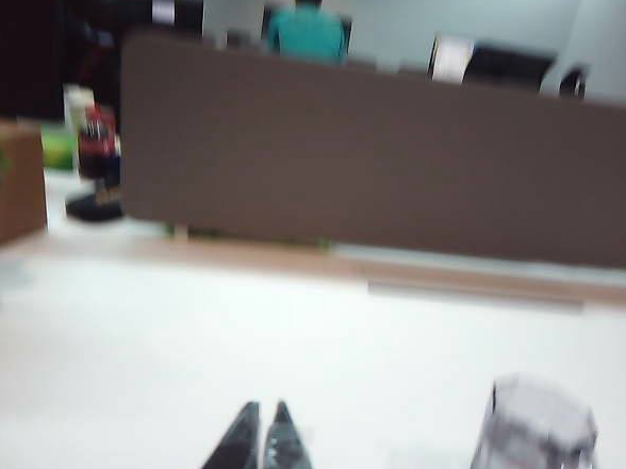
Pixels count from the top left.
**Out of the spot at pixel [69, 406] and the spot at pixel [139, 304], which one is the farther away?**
spot at pixel [139, 304]

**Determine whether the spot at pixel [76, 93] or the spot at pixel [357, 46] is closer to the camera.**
spot at pixel [76, 93]

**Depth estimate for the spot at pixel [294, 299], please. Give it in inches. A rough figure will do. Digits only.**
28

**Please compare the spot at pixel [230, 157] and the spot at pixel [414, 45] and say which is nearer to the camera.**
spot at pixel [230, 157]

